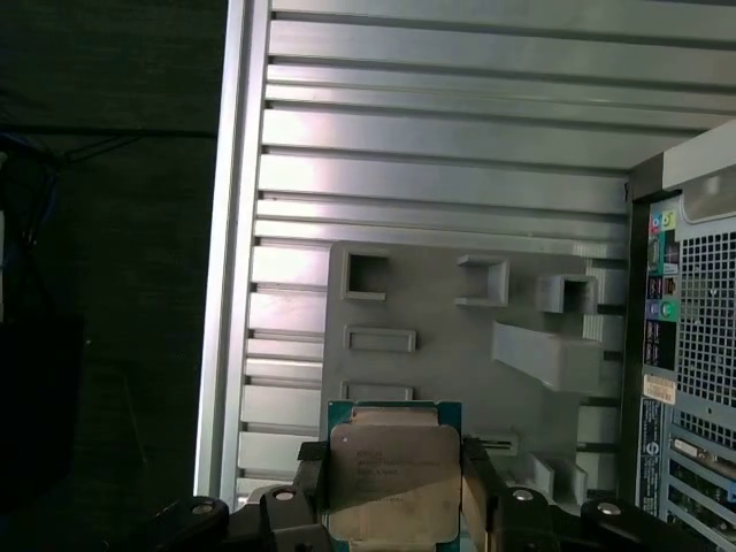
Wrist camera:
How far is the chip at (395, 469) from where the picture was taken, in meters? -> About 0.149 m
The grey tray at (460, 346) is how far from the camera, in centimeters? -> About 38.4 cm
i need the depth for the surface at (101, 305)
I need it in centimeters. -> About 124.8 cm
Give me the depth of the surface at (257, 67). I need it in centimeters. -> About 39.6 cm
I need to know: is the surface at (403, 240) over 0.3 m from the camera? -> Yep
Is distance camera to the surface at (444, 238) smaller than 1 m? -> Yep
